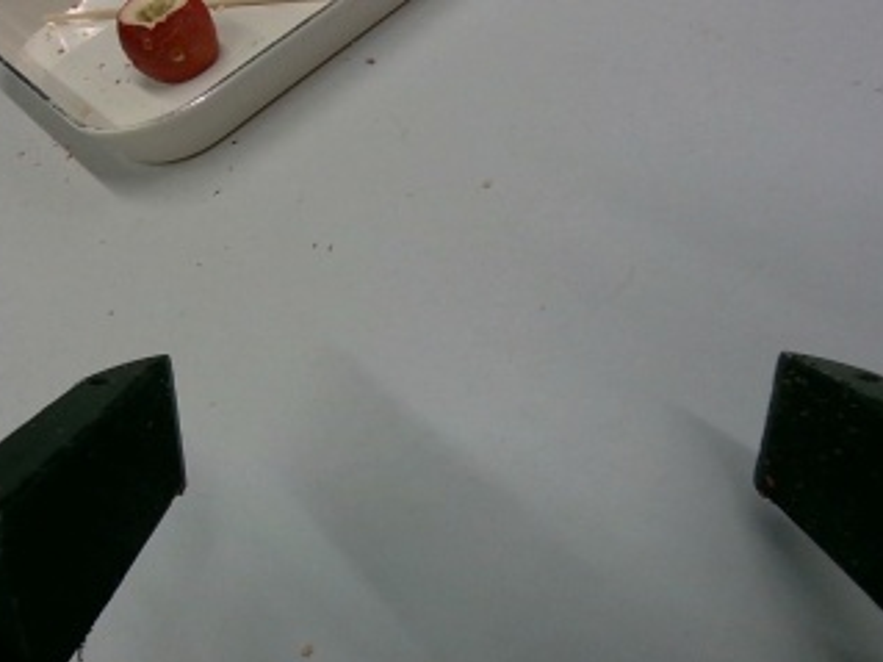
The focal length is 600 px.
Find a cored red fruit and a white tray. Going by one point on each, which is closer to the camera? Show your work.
Cored red fruit: at (170, 45), depth ≈ 19.2 cm
White tray: at (156, 120), depth ≈ 16.5 cm
Depths: 16.5 < 19.2
Closer: white tray
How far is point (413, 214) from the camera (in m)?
0.152
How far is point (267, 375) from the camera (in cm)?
13.5
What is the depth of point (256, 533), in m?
0.115
